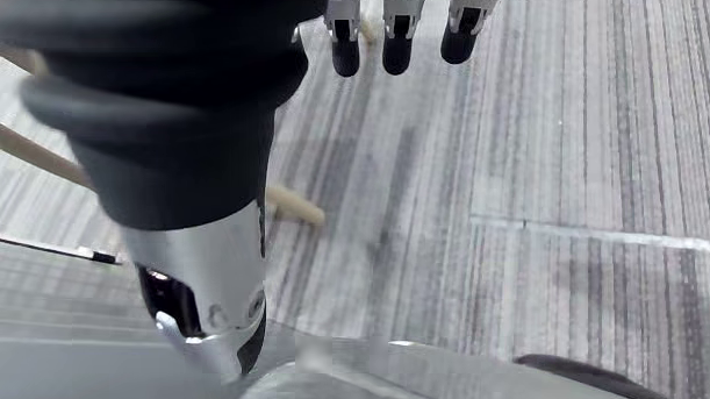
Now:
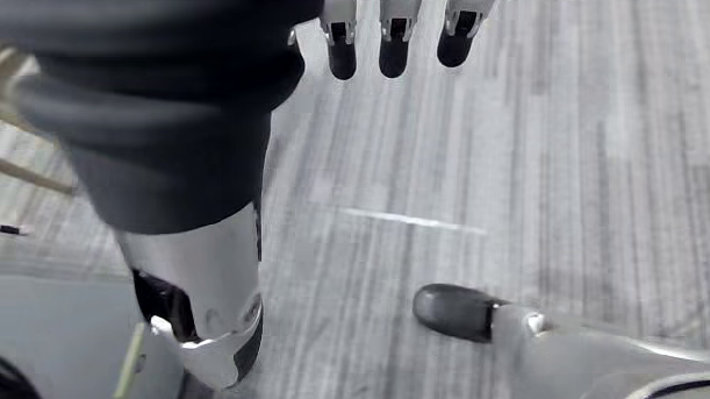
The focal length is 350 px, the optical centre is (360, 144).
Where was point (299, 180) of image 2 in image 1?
[449, 183]
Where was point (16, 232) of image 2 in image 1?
[113, 260]
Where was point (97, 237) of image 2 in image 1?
hidden
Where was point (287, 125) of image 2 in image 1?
[420, 108]
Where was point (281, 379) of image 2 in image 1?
out of view
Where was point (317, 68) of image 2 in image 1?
hidden
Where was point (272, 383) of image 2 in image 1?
out of view
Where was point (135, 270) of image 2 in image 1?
on the gripper
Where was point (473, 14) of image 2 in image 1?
on the gripper
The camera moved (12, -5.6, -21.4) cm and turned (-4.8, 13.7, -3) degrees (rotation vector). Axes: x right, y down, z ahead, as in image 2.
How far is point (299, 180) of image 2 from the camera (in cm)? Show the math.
Match in image 1: (449, 183)
Lens distortion: small
With the camera's turn undone = (449, 183) rotated by (4.8, -13.7, 3) degrees = (362, 155)
Parallax in x = 362 − 299 = 63 px
Pixels from centre = 362 − 360 = 2 px
Depth = (focal length × move right − pixels from centre × move ahead) ÷ parallax = (350 × 12 − 2 × (-21.4)) ÷ 63 = (4200 − (-42.8)) ÷ 63 = 4242.8 ÷ 63 = 67.3 cm
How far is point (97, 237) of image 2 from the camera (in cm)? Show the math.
Match in image 1: hidden, so can't triangulate
Depth ≈ 75.9 cm
